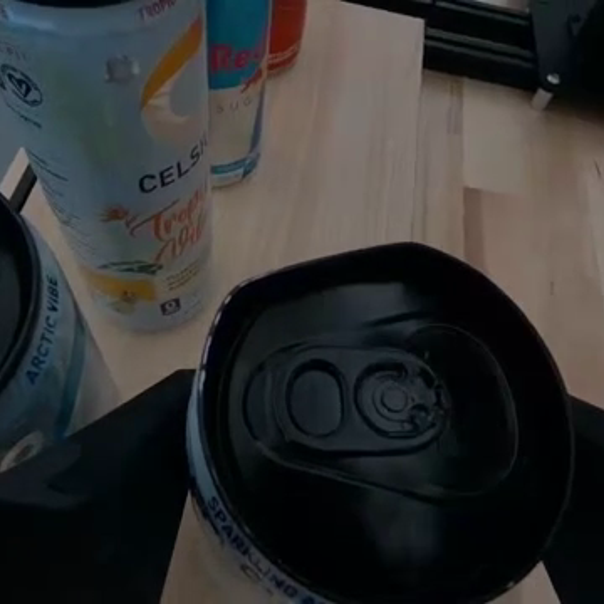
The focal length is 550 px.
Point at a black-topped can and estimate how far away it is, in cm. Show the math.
Pixel: (381, 438)
Opposite edges: (188, 423), (569, 423)
Apparent size = 569 - 188 = 381 px
True size ≈ 5.8 cm
Distance from the camera = focal length * true size / apparent size = 550 * 5.8 / 381 = 8.4 cm
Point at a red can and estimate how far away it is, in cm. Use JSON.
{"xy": [284, 49], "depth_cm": 32.1}
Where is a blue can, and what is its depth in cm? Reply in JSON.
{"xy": [239, 111], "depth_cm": 24.7}
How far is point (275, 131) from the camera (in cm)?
31.1
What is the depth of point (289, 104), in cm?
32.3
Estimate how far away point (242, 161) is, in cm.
27.7
